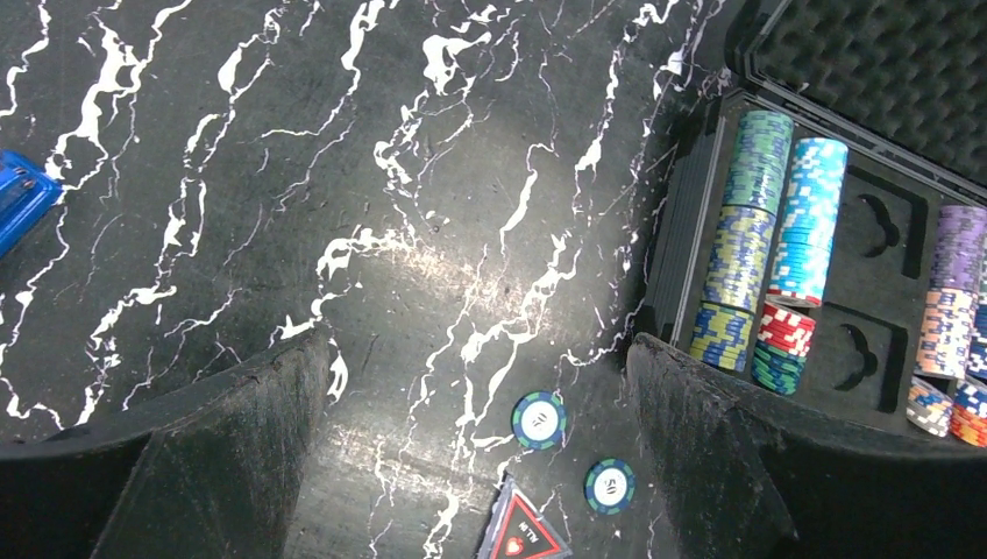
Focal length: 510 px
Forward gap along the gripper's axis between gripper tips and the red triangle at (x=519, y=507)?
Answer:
~1.8 centimeters
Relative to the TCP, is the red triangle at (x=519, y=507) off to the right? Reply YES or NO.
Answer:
YES
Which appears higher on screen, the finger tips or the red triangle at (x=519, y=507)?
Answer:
the finger tips
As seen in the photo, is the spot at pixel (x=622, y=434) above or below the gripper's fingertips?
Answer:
below
